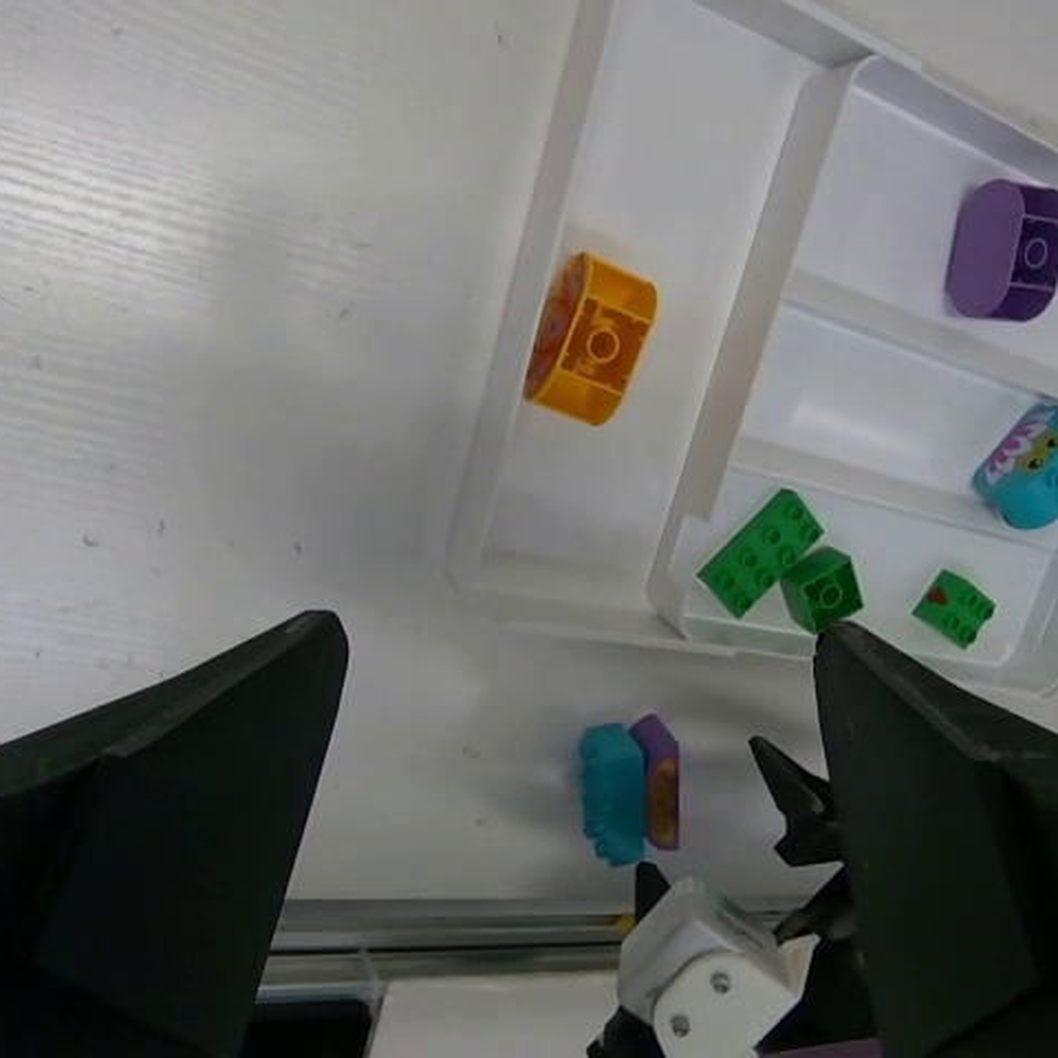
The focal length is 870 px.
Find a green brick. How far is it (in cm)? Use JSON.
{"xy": [821, 583], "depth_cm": 43.8}
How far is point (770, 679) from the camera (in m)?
0.47
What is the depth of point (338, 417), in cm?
35.1
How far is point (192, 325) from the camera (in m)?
0.32
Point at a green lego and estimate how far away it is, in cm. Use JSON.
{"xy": [772, 541], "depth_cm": 43.0}
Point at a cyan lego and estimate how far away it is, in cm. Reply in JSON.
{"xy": [1048, 461], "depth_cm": 44.7}
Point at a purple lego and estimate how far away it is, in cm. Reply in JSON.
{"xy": [1012, 225], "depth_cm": 39.4}
